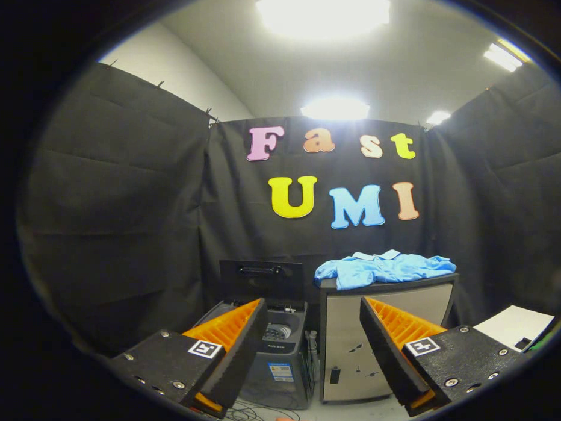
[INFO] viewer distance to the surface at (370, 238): 1162 millimeters.
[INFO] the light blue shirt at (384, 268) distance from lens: 479 millimeters.
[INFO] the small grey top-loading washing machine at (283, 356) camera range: 388 millimeters.
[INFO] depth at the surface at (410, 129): 1291 millimeters.
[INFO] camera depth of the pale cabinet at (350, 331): 395 millimeters.
